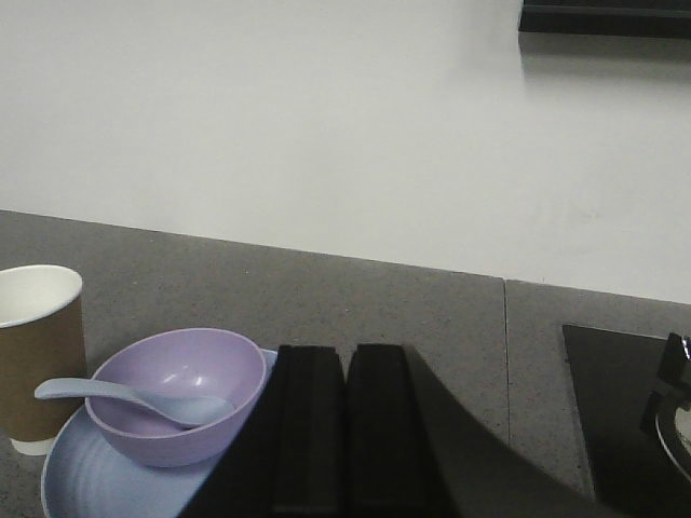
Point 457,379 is 0 millimetres above the countertop.
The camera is 332 millimetres above the countertop.
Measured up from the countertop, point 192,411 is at 15 millimetres.
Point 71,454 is 21 millimetres above the countertop.
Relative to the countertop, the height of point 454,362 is 0 millimetres.
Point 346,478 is 270 millimetres above the countertop.
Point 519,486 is 276 millimetres above the countertop.
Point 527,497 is 277 millimetres above the countertop.
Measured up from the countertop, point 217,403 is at 15 millimetres.
